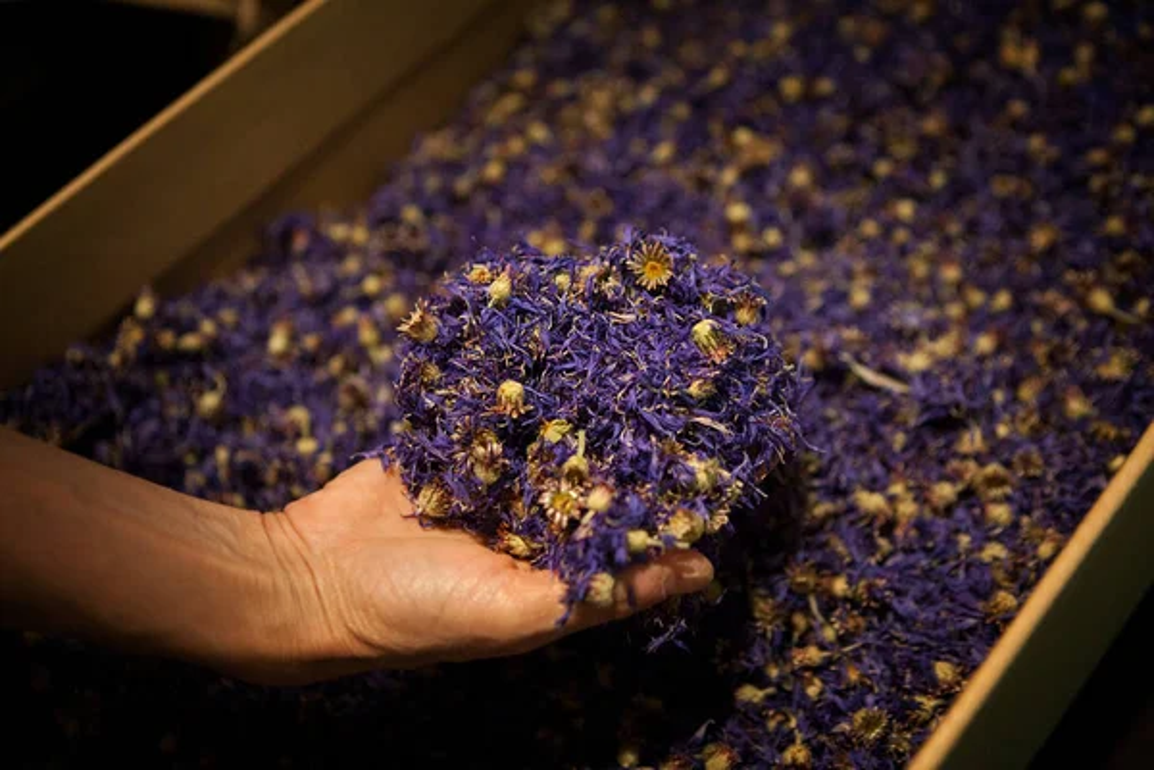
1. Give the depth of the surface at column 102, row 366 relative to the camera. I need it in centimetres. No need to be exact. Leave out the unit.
59
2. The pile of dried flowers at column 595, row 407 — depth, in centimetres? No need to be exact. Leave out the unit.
44
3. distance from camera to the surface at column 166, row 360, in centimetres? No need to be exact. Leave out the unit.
61
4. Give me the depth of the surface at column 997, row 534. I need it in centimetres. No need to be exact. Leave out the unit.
52
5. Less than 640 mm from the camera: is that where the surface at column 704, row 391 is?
Yes
